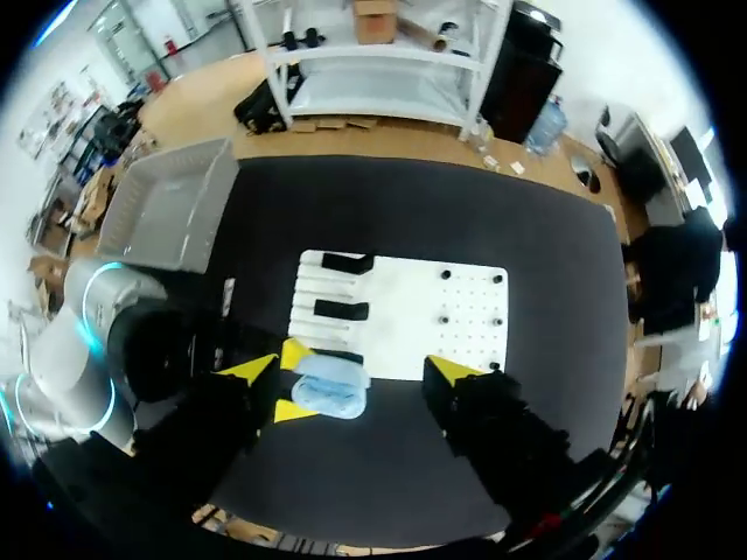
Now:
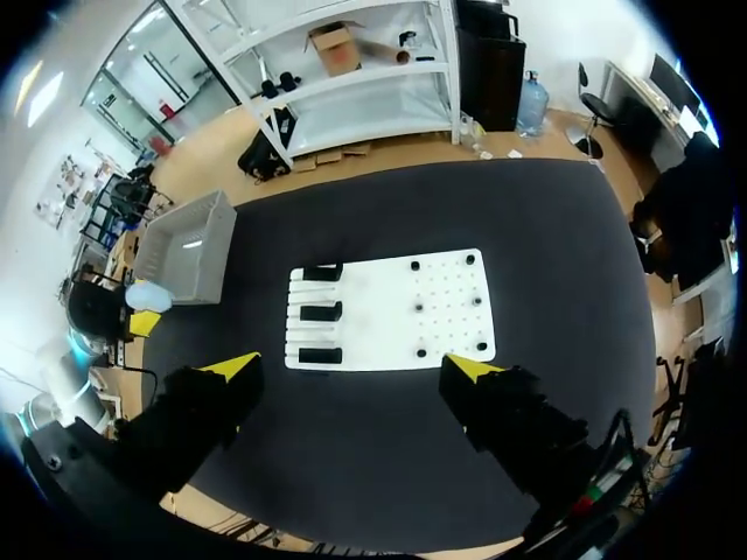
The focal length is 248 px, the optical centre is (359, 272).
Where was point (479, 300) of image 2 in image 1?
[500, 321]
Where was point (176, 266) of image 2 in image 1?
[157, 219]
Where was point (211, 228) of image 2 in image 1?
[210, 182]
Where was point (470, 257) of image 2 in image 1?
[499, 276]
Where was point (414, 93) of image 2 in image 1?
[434, 81]
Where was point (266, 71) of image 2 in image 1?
[290, 23]
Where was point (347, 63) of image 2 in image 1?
[380, 35]
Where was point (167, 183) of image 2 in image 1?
[153, 120]
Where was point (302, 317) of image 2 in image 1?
[317, 312]
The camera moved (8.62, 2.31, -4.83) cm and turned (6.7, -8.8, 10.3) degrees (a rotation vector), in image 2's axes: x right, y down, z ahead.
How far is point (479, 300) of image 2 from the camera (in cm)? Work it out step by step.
In image 1: (500, 321)
Lens distortion: too large to triangulate
Depth by eye ~ 30.1 cm
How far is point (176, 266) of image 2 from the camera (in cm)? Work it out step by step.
In image 1: (157, 219)
Lens distortion: too large to triangulate
Depth by eye ~ 51.5 cm
